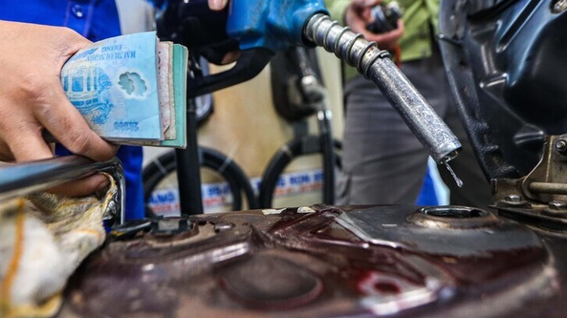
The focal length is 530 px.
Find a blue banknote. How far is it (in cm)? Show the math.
Position in the image: (118, 88)
Edge pixels: (101, 41), (137, 142)
Apparent size = √((137 − 101)² + (142 − 41)²) = 107 px
True size ≈ 6.4 cm
Distance = focal length × true size ÷ apparent size = 530 × 6.4 ÷ 107 = 31.7 cm
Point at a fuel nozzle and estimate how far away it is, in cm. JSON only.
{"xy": [312, 25], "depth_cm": 42.6}
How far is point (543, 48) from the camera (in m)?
0.39
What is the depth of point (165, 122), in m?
0.33
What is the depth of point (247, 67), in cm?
47.4
